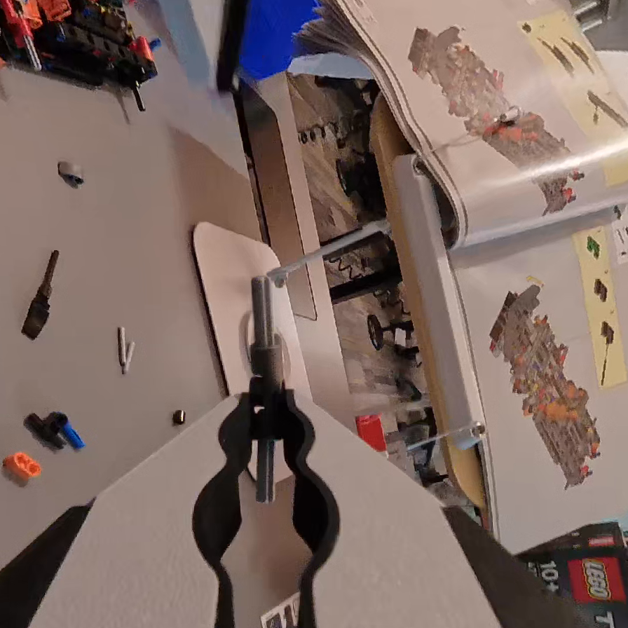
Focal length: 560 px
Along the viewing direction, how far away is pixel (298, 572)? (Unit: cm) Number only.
46.6
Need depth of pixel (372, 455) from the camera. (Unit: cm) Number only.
10.6
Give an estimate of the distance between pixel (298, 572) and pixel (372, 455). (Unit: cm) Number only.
41.6
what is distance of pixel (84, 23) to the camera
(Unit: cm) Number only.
37.8
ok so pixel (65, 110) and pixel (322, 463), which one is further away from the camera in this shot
pixel (65, 110)
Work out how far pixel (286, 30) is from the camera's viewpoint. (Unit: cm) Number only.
64.4
